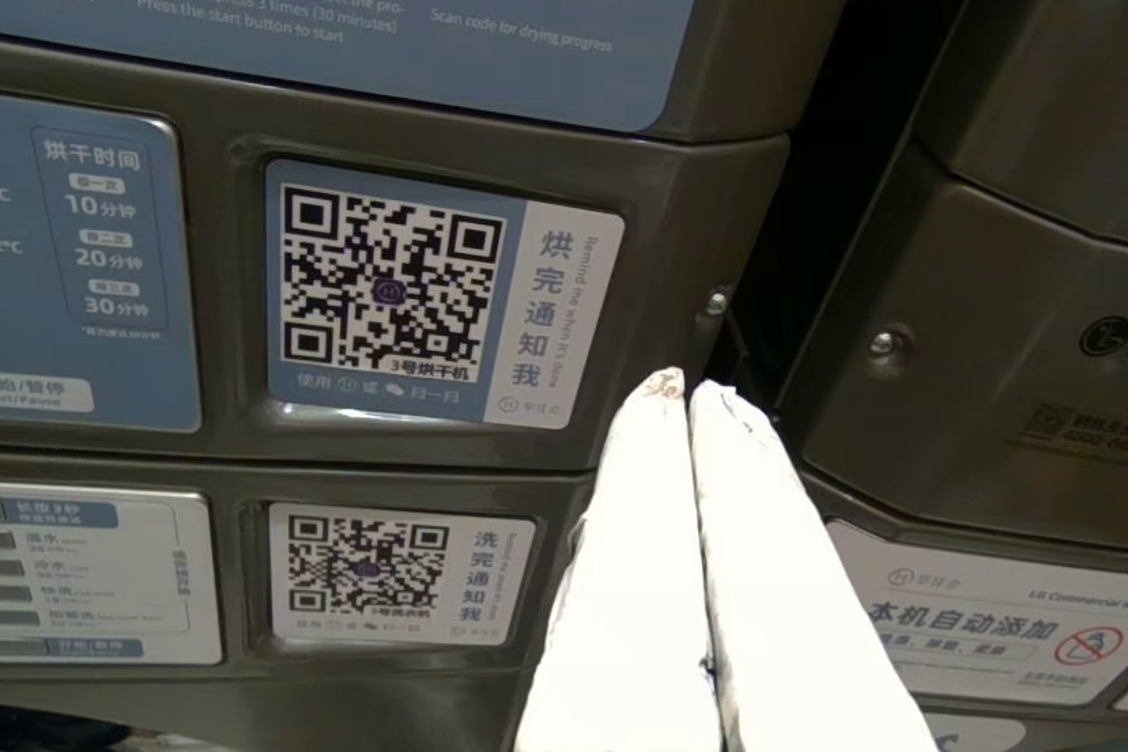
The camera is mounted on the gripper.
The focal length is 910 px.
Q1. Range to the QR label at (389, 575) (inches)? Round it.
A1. 14 inches

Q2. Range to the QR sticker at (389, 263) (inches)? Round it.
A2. 10 inches

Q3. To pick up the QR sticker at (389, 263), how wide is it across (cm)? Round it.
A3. 6 centimetres

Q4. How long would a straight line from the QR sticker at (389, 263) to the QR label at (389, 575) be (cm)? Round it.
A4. 15 centimetres

